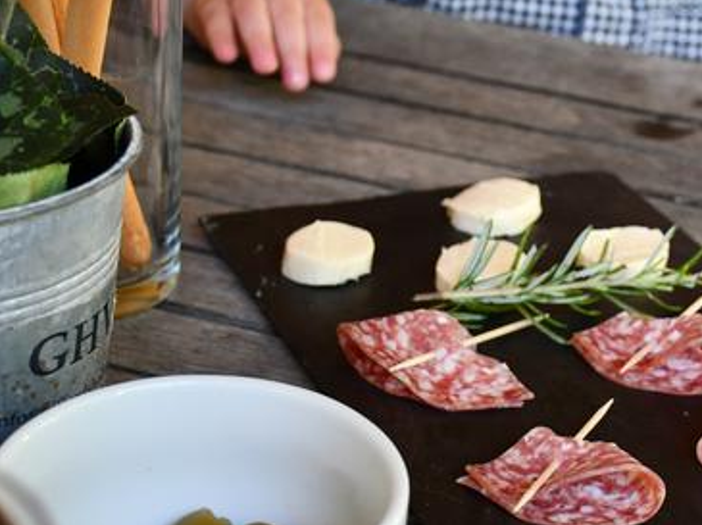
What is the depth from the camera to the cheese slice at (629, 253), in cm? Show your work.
Opposite edges: (581, 241), (669, 256)
Actual size across the line of sight: about 5.5 cm
Size in the image = sqrt((669 - 581)^2 + (256 - 241)^2) = 89 px
Focal length: about 1720 px
Distance = focal length * actual size / size in the image = 1720 * 5.5 / 89 = 106.3 cm
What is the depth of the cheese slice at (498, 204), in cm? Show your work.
Opposite edges: (443, 205), (542, 205)
Actual size across the line of sight: about 6.3 cm
Size in the image = 542 - 443 = 99 px
Distance = focal length * actual size / size in the image = 1720 * 6.3 / 99 = 109.5 cm
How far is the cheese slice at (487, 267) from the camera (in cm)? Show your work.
Opposite edges: (434, 273), (519, 248)
Actual size across the line of sight: about 5.3 cm
Size in the image = sqrt((519 - 434)^2 + (273 - 248)^2) = 89 px
Distance = focal length * actual size / size in the image = 1720 * 5.3 / 89 = 102.4 cm
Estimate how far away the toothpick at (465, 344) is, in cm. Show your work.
Opposite edges: (389, 371), (535, 321)
Actual size across the line of sight: about 8.5 cm
Size in the image = sqrt((535 - 389)^2 + (371 - 321)^2) = 154 px
Distance = focal length * actual size / size in the image = 1720 * 8.5 / 154 = 94.9 cm
